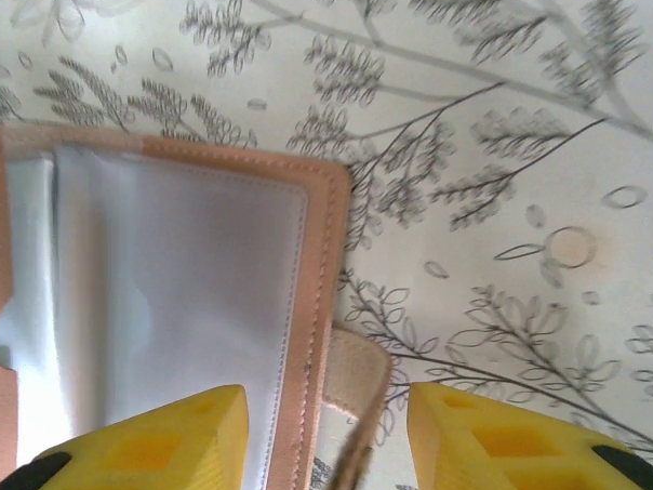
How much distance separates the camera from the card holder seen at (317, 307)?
It's roughly 10.8 centimeters from the lens.

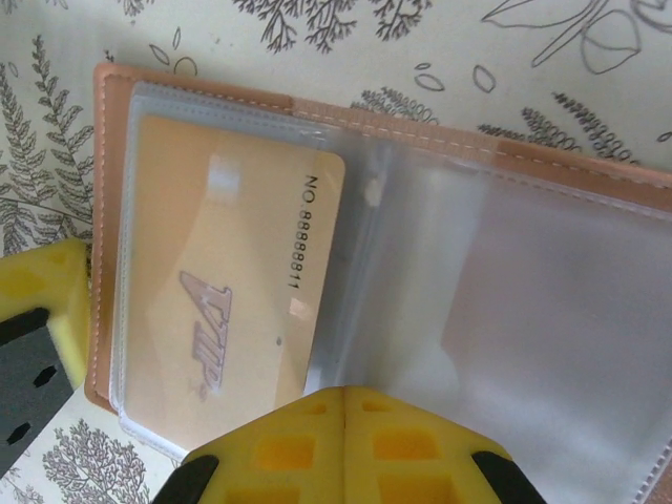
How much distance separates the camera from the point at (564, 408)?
It's roughly 8.3 centimeters from the lens.

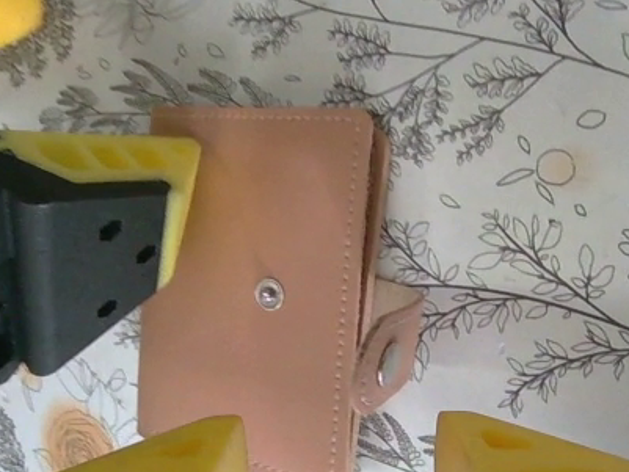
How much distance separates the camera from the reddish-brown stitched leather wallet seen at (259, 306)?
It's roughly 17.2 centimeters from the lens.

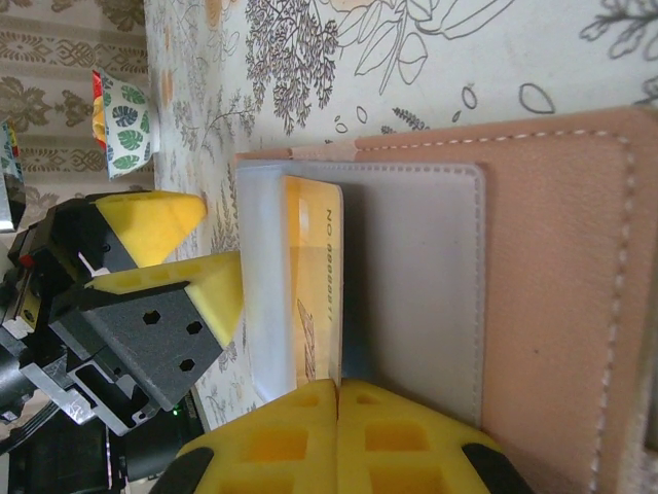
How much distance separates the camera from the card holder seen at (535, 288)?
It's roughly 5.8 centimeters from the lens.

